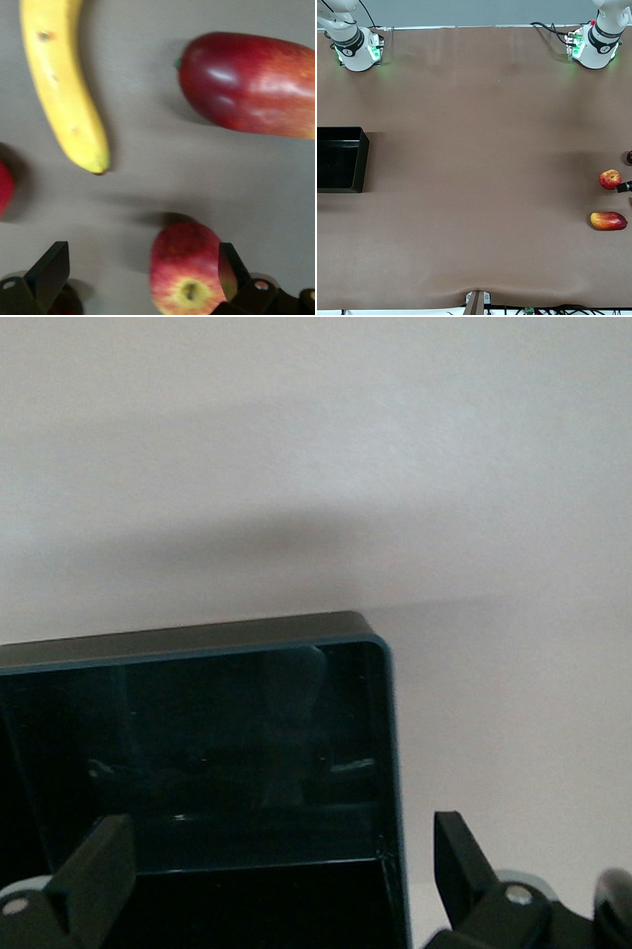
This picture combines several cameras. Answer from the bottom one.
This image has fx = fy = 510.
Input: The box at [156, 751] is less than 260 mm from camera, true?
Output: No.
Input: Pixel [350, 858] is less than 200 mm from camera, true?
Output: No.
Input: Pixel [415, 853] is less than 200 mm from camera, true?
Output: No.
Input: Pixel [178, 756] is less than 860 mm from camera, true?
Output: Yes.
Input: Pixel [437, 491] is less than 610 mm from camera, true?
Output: Yes.
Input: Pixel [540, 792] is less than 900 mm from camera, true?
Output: Yes.
